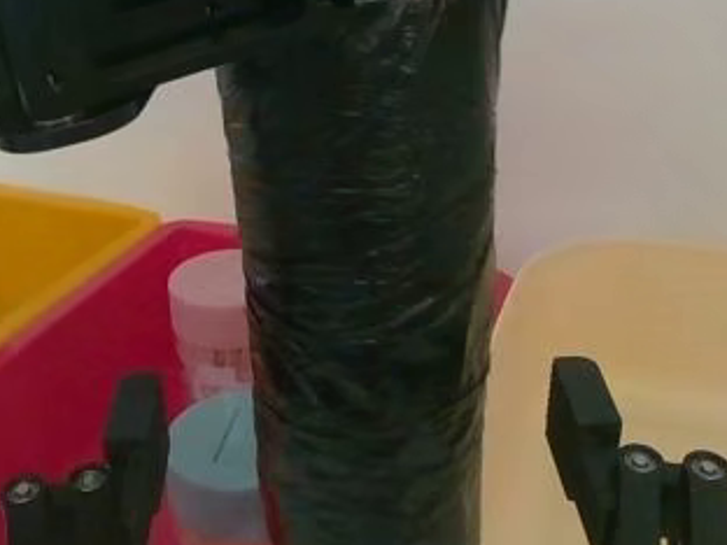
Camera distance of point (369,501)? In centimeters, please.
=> 16.9cm
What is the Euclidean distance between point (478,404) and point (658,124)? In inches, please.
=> 12.6in
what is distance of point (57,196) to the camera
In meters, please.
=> 0.492m
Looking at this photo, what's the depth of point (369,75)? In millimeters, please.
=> 146mm
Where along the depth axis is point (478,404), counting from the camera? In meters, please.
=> 0.179m
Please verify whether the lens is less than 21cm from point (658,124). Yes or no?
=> no
